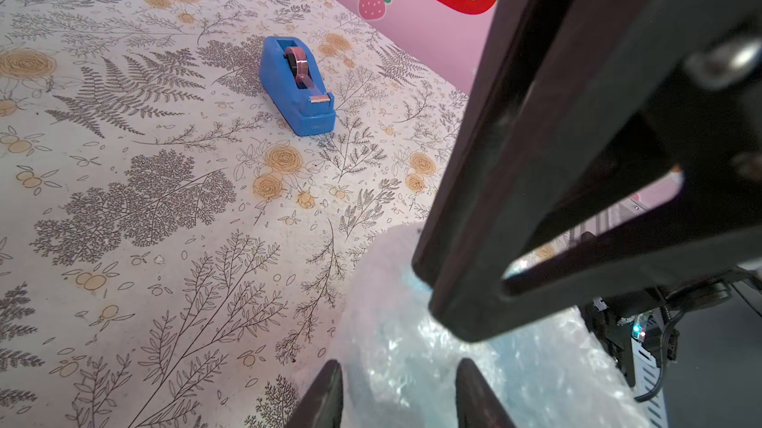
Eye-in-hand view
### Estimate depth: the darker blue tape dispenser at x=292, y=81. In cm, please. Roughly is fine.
~33 centimeters.

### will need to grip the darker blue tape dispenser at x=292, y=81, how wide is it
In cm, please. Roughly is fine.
~6 centimeters.

